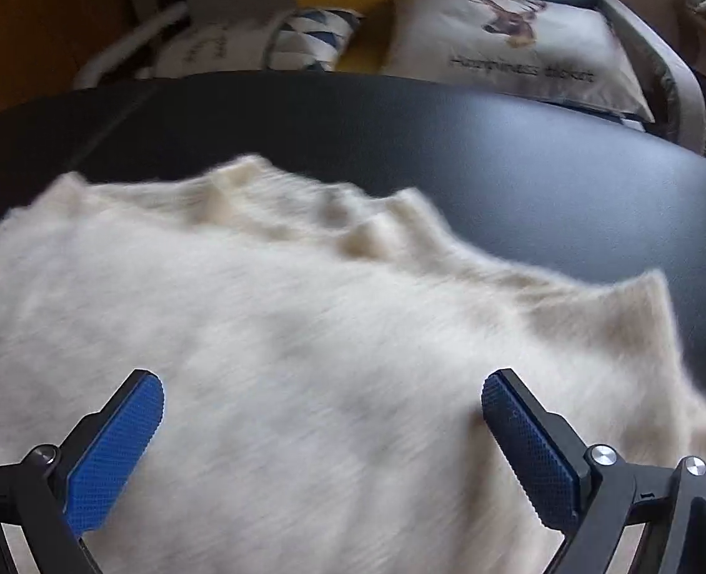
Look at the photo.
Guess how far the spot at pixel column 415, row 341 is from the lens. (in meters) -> 0.141 meters.
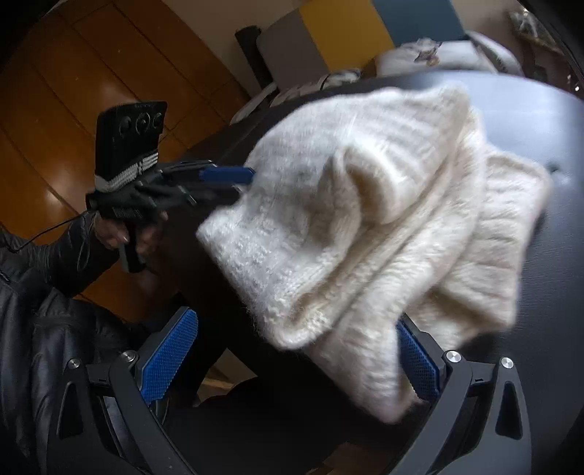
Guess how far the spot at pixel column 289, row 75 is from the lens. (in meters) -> 1.041 meters.
